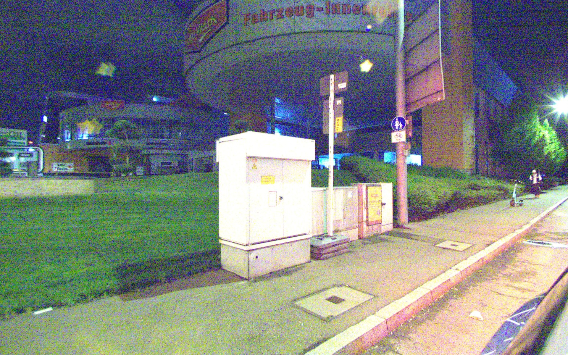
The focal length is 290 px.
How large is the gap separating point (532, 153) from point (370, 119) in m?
26.8

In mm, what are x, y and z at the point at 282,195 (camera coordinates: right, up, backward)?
(28, -304, -4225)

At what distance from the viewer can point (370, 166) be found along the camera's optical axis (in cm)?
1325

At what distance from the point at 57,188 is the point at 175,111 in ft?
151

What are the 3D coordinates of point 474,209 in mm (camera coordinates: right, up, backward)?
(7712, -1355, -11667)

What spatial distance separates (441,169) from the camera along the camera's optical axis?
2064cm

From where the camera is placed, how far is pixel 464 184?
15.1m

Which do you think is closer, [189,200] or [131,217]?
[131,217]

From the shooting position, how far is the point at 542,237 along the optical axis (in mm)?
7079

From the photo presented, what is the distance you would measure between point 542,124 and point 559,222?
27.2 metres

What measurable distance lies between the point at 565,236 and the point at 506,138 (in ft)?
95.0

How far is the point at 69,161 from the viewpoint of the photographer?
5438 cm

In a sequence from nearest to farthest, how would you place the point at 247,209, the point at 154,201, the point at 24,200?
the point at 247,209, the point at 24,200, the point at 154,201

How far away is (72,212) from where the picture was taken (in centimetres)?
543

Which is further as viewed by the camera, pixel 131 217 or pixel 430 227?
pixel 430 227

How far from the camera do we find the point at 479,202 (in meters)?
14.1

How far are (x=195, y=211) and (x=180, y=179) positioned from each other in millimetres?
5361

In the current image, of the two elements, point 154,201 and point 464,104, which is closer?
point 154,201

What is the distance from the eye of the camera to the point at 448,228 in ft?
24.6

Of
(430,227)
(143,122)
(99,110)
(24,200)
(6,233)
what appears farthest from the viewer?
(143,122)

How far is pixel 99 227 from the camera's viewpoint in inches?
201

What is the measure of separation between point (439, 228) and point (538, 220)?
13.8 feet

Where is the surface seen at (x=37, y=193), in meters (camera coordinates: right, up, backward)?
(-5.29, -0.41, -6.40)
